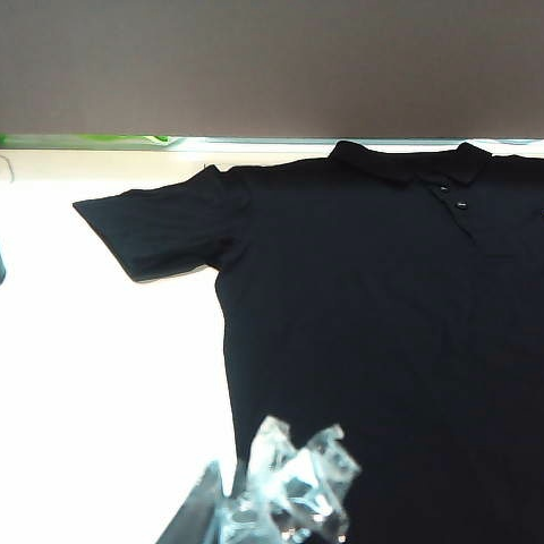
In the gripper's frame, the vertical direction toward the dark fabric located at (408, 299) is down.
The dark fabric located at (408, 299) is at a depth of 389 mm.
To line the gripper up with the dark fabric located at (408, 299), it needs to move 105 mm to the right.
